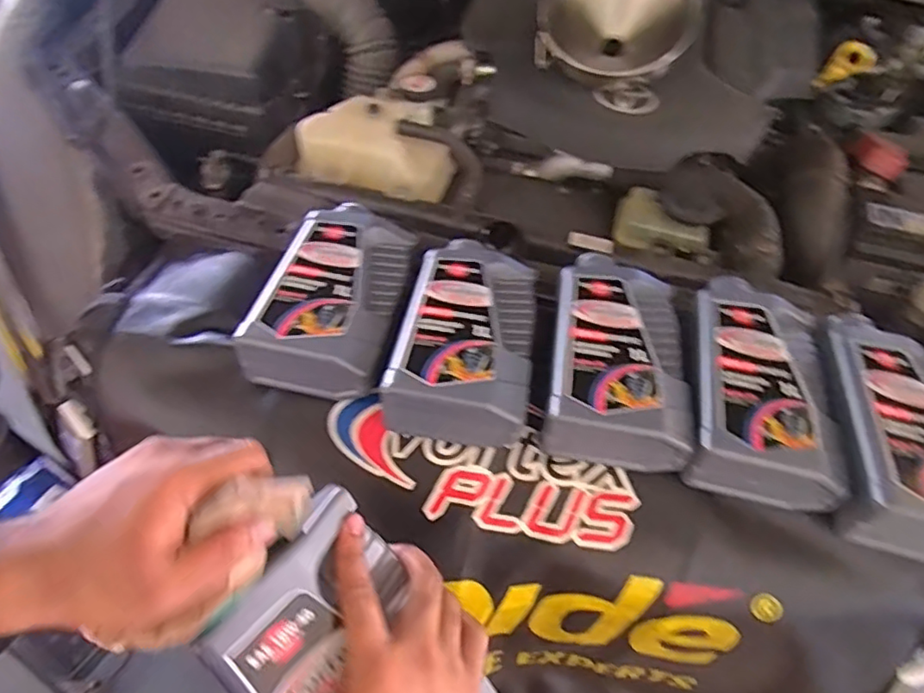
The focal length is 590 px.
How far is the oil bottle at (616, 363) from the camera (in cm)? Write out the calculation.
Endpoints: (608, 257), (608, 465)
Real size ≈ 19.2 cm
Size in pixels = 465 - 257 = 208 px
Depth = focal length * real size / size in pixels = 590 * 19.2 / 208 = 54.5 cm
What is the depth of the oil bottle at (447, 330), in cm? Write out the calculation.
Endpoints: (457, 239), (458, 444)
Real size ≈ 18.9 cm
Size in pixels = sqrt((458 - 457)^2 + (444 - 239)^2) = 205 px
Depth = focal length * real size / size in pixels = 590 * 18.9 / 205 = 54.4 cm
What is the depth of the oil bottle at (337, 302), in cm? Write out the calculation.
Endpoints: (354, 203), (294, 392)
Real size ≈ 19.0 cm
Size in pixels = sqrt((354 - 294)^2 + (392 - 203)^2) = 198 px
Depth = focal length * real size / size in pixels = 590 * 19.0 / 198 = 56.6 cm
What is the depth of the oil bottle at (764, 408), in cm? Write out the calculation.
Endpoints: (745, 281), (745, 500)
Real size ≈ 19.6 cm
Size in pixels = 500 - 281 = 219 px
Depth = focal length * real size / size in pixels = 590 * 19.6 / 219 = 52.8 cm
